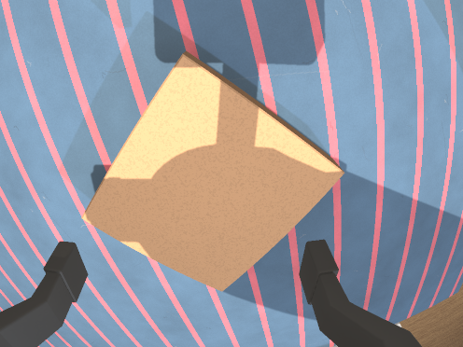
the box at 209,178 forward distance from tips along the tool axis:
5.8 centimetres.
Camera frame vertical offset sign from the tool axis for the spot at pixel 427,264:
Down.
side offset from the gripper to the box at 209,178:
Right by 0.7 centimetres.
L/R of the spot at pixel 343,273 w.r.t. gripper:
Right.
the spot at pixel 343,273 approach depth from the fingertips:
7.7 centimetres.
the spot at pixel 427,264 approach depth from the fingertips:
7.6 centimetres.
